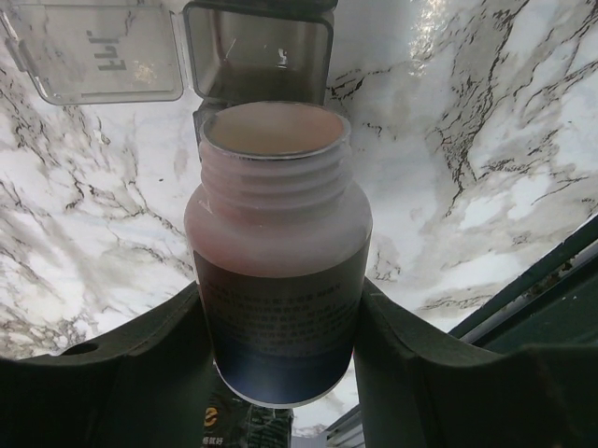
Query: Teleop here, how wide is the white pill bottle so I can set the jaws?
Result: Roughly 47 mm.
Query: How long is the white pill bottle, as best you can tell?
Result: Roughly 88 mm.
